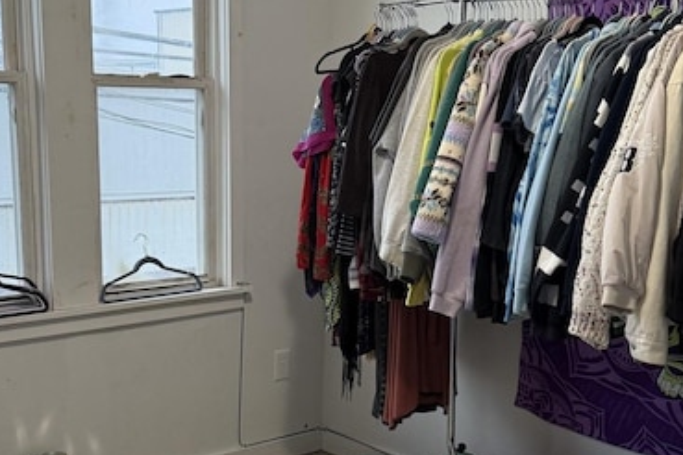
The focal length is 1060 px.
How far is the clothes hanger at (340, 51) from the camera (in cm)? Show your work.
Opposite edges: (314, 72), (383, 31)
Real size: about 27.0 cm
Size in the image = sqrt((383 - 314)^2 + (72 - 31)^2) = 80 px
Depth = focal length * real size / size in the image = 1060 * 27.0 / 80 = 357.8 cm
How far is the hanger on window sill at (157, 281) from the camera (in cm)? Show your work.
Opposite edges: (100, 289), (202, 279)
Real size: about 38.3 cm
Size in the image = sqrt((202 - 100)^2 + (289 - 279)^2) = 102 px
Depth = focal length * real size / size in the image = 1060 * 38.3 / 102 = 398.0 cm
